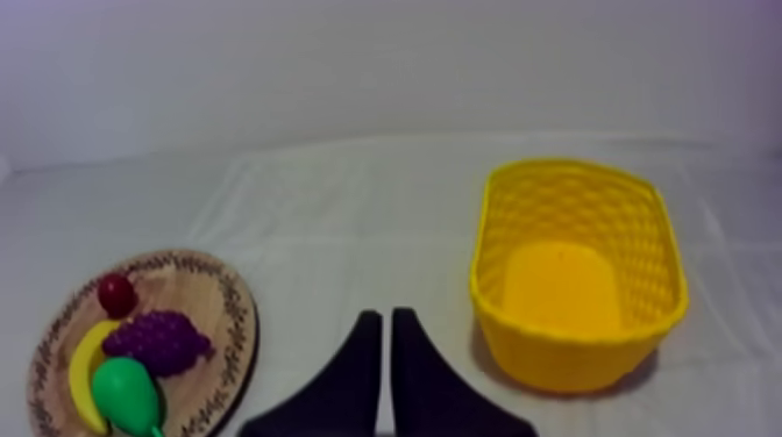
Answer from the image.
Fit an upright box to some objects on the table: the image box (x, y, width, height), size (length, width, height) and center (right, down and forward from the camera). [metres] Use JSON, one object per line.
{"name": "yellow woven basket", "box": [470, 159, 218, 234], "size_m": [0.218, 0.181, 0.105], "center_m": [0.166, 0.051, 0.387]}

